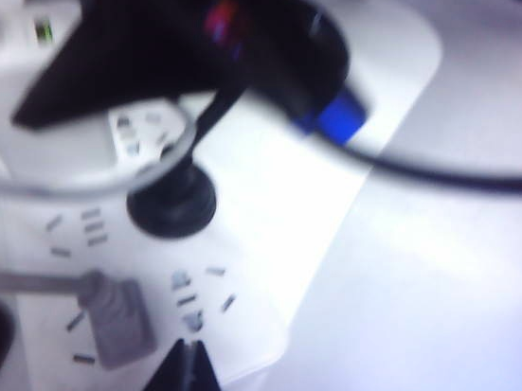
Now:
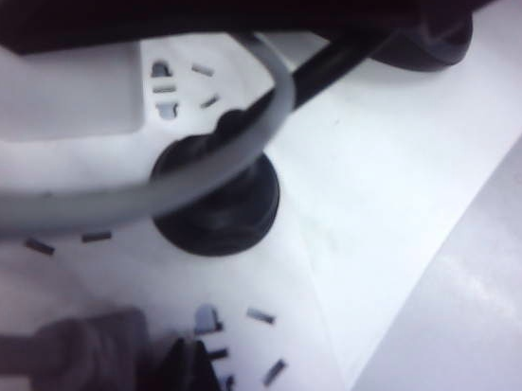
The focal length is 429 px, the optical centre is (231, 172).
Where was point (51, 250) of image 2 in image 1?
[69, 253]
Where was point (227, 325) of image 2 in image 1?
[193, 280]
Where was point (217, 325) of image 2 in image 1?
[186, 281]
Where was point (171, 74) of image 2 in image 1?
[130, 124]
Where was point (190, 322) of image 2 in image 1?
[169, 282]
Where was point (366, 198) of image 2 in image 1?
[289, 187]
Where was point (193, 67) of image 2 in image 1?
[146, 118]
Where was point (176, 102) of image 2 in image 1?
[138, 143]
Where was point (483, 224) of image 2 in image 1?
[377, 192]
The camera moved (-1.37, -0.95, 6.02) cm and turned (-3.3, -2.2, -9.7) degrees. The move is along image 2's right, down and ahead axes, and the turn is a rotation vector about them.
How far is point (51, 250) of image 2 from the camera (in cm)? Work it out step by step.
Match in image 1: (69, 253)
Lens distortion: small
With the camera's turn undone = (69, 253) rotated by (3.3, 2.2, 9.7) degrees = (80, 200)
Parallax in y = 200 - 250 = -50 px
Pixels from centre = 200 - 172 = 28 px
Depth = (focal length * move down - pixels from centre * move ahead) / parallax = (429 * (-0.95) - 28 * 6.02) / (-50) = (-407.55 - 168.56) / (-50) = -576.11 / (-50) = 11.5 cm
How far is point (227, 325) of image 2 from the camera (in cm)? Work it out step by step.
Match in image 1: (193, 280)
Lens distortion: small
With the camera's turn undone = (193, 280) rotated by (3.3, 2.2, 9.7) degrees = (195, 247)
Parallax in y = 247 - 325 = -78 px
Pixels from centre = 247 - 172 = 75 px
Depth = (focal length * move down - pixels from centre * move ahead) / parallax = (429 * (-0.95) - 75 * 6.02) / (-78) = (-407.55 - 451.5) / (-78) = -859.05 / (-78) = 11.0 cm
